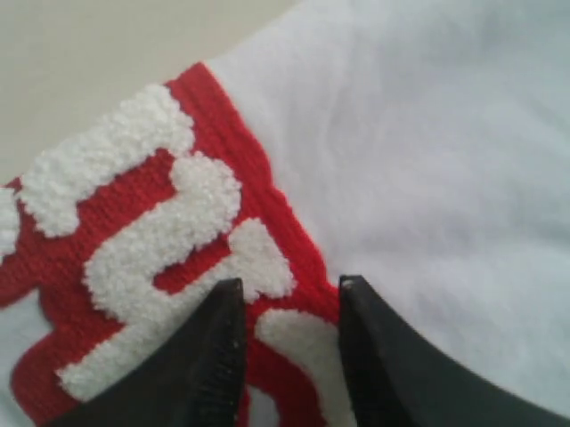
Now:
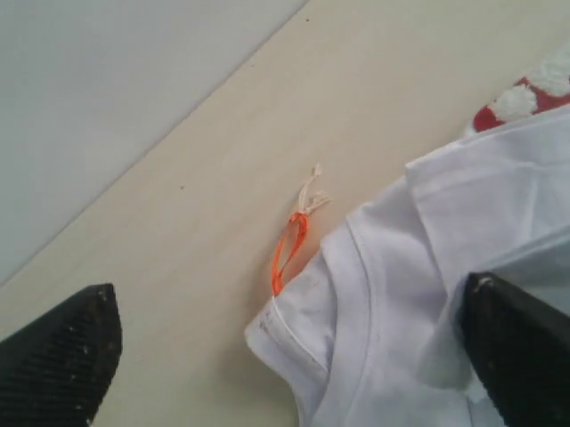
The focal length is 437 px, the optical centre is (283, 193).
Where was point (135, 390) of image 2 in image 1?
out of view
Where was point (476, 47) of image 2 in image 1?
[43, 92]
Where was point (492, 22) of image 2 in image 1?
[76, 55]
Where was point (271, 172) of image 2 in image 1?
out of view
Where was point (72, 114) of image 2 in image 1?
out of view
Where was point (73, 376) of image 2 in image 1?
on the gripper
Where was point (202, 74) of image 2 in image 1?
out of view
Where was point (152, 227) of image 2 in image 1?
out of view
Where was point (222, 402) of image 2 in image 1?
out of view
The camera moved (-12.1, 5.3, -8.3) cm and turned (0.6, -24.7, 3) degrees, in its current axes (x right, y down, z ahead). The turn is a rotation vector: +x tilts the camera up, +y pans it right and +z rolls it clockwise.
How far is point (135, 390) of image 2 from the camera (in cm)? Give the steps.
Match in image 1: out of view, so can't triangulate
Depth by eye ≈ 28.4 cm
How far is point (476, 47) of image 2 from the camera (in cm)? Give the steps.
Match in image 1: (43, 92)
Lens distortion: small
Without the rotation = (43, 92) rotated by (-0.6, 24.7, -3) degrees = (248, 115)
Parallax in x = 248 - 476 = -228 px
Pixels from centre = 248 - 283 = -35 px
Depth = (focal length × move right - pixels from centre × move ahead) / parallax = (437 × (-12.1) - (-35) × (-8.3)) / (-228) = (-5287.7 - 290.5) / (-228) = -5578.2 / (-228) = 24.5 cm
